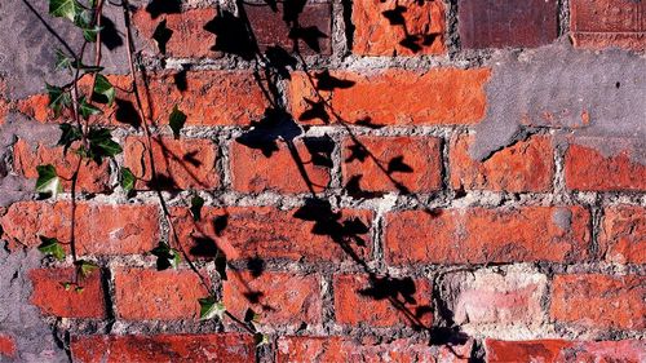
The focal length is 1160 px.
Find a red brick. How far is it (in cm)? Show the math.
Position in the image: (489, 235)
Endpoints: (385, 238), (589, 233)
Size in the image = √((589 - 385)² + (238 - 233)²) = 204 px
True size ≈ 22.5 cm
Distance = focal length × true size / size in the image = 1160 × 22.5 / 204 = 127.9 cm
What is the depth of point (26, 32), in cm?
130.1
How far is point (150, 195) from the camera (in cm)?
131.4
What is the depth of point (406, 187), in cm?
128.1
